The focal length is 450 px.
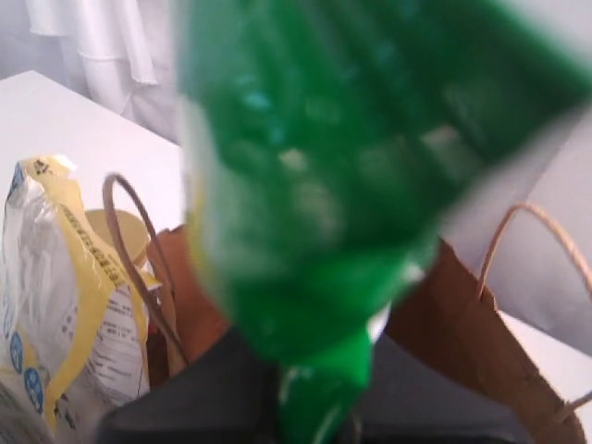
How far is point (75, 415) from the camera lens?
0.32 m

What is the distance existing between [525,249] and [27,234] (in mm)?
606

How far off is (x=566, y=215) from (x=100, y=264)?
0.55 meters

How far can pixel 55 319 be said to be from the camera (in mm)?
308

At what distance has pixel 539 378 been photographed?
24.1cm

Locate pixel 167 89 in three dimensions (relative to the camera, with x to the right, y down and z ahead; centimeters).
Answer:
(-27.4, -24.4, 98.5)

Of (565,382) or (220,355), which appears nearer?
(220,355)

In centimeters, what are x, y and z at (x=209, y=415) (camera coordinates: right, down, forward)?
(-1.0, 2.6, 5.5)

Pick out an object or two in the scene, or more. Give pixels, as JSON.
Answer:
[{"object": "green snack bag", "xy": [314, 184]}]

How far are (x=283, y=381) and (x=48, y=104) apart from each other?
0.98 m

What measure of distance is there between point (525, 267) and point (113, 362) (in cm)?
55.5

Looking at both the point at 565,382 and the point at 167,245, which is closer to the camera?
the point at 167,245

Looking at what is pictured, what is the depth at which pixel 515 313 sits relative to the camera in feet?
2.16

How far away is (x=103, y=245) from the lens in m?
0.30

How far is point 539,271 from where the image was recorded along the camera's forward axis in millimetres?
626

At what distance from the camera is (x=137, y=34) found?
90.9 cm

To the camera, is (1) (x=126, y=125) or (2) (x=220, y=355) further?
(1) (x=126, y=125)

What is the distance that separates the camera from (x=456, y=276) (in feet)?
0.95
